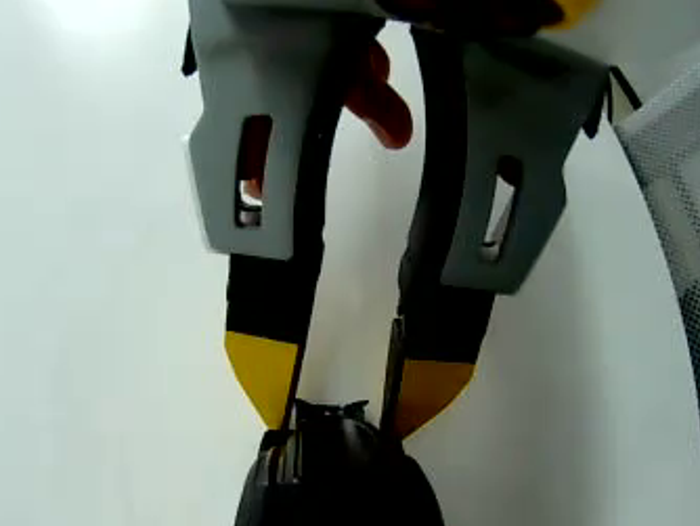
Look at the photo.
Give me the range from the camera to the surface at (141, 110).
0.228 m.
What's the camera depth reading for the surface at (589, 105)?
0.085 m.
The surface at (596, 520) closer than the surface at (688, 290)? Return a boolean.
True
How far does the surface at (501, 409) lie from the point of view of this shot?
0.157 m.
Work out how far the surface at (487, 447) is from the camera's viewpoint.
0.149 m.
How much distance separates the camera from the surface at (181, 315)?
0.165 m.
